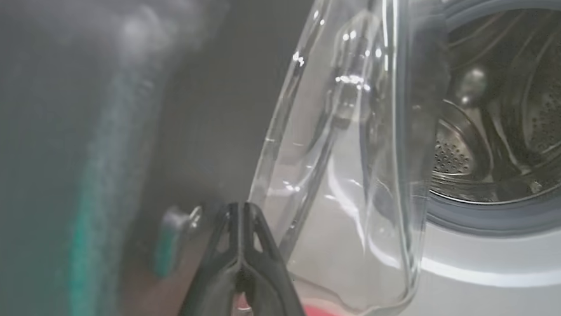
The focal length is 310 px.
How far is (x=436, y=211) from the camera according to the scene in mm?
509

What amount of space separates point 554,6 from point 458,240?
0.331 metres

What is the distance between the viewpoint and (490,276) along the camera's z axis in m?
0.501

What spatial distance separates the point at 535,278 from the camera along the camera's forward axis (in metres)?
0.470

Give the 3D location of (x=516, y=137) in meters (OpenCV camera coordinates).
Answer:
(0.522, -0.044, 0.731)

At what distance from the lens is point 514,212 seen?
1.522 feet

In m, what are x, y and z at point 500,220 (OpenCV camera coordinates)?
(0.319, 0.092, 0.474)

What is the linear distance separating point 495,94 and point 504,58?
0.076 metres

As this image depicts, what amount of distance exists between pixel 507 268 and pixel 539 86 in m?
0.413

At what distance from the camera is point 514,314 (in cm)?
49.5

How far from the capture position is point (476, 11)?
390 millimetres

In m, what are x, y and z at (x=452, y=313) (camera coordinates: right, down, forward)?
(0.294, 0.267, 0.542)

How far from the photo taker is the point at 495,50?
69.1cm

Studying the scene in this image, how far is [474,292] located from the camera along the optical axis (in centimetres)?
50.9

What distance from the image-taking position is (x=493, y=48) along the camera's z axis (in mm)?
690

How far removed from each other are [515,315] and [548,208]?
0.184 meters
